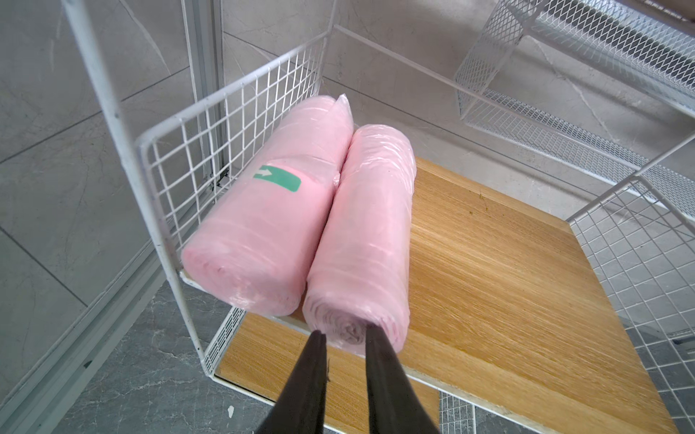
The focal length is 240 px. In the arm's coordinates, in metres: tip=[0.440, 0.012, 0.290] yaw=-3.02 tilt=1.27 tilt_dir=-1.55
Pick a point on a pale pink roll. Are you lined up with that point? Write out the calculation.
Pale pink roll: pixel (358, 273)
Where the gripper would land if lowered vertically: (347, 344)
Gap right in the picture ≈ -0.002 m
Gap up in the picture ≈ 0.016 m
Picture right, in the arm's axes = (cos(yaw), sin(yaw)) = (cos(-3.02), sin(-3.02)) = (-0.993, -0.121)
Picture up, in the arm's axes = (-sin(yaw), cos(yaw)) = (0.121, -0.993)
Move = gap right × picture right + gap up × picture up = -0.002 × (-0.993, -0.121) + 0.016 × (0.121, -0.993) = (0.004, -0.016) m
Goal = tip + move = (0.440, 0.012) + (0.004, -0.016) = (0.444, -0.004) m
Length of the move = √(0.004² + (-0.016)²) = 0.016 m
Lined up (within 0.02 m)? 0.016 < 0.02, so yes
